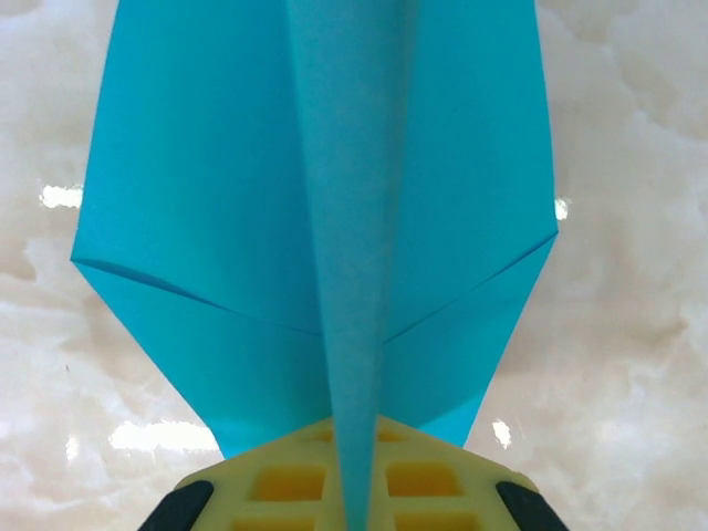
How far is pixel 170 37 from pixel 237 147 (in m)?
0.02

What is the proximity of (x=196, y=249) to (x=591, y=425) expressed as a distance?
0.11m

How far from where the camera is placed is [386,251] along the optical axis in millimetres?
98

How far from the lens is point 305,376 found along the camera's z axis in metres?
0.10

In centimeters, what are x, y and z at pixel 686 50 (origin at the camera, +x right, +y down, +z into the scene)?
(6.9, -4.6, 9.0)

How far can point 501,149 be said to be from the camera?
9.2 centimetres

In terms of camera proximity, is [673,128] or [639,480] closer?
[673,128]

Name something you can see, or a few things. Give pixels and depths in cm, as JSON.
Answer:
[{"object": "plane", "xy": [222, 199], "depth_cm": 9.3}]

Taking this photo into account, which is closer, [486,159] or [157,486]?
[486,159]

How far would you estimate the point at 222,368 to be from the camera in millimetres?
103

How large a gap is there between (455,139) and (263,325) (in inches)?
2.32

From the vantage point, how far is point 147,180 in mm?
91

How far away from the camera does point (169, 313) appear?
0.10 m

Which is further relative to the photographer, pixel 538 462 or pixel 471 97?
pixel 538 462

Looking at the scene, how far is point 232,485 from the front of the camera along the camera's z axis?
62 millimetres

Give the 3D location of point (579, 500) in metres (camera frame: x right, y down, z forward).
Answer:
(0.062, 0.064, 0.119)

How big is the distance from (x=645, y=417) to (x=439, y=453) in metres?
0.07

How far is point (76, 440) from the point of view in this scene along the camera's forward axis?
0.11 meters
